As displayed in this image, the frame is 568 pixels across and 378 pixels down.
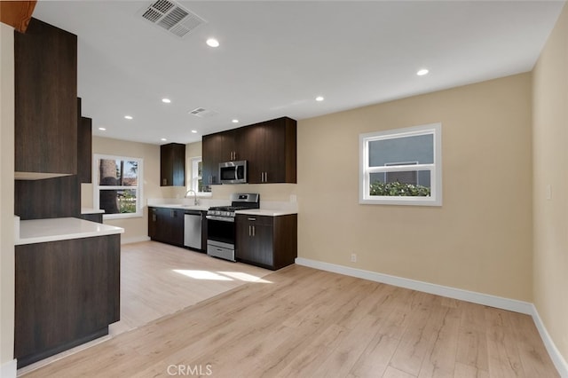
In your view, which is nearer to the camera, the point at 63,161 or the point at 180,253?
the point at 63,161

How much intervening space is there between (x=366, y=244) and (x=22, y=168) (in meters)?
3.73

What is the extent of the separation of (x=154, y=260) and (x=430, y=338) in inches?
171

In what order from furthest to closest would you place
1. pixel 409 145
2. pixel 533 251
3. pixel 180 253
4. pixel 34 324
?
pixel 180 253, pixel 409 145, pixel 533 251, pixel 34 324

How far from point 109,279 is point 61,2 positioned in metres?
2.08

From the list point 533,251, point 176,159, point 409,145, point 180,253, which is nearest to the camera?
point 533,251

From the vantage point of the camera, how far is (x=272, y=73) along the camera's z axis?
266cm

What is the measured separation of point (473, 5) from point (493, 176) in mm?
1875

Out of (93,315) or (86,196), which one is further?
(86,196)

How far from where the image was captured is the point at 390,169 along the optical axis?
3543 millimetres

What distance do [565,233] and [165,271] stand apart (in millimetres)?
4512

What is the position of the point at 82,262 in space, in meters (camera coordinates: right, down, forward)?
(-1.61, 0.59, 2.01)

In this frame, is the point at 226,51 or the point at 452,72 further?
the point at 452,72

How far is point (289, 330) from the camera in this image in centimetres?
231

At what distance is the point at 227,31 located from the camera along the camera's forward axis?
196 cm

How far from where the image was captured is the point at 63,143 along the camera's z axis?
1.96 metres

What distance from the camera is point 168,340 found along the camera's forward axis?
7.02 ft

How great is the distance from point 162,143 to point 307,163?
426 centimetres

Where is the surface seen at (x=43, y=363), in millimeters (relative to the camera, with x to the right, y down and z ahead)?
(-1741, 1265, 1819)

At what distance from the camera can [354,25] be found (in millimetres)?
1882

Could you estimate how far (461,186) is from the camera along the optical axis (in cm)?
296

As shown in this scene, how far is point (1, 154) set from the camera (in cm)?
156

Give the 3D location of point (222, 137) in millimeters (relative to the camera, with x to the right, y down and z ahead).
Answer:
(-1278, -1075, 5195)
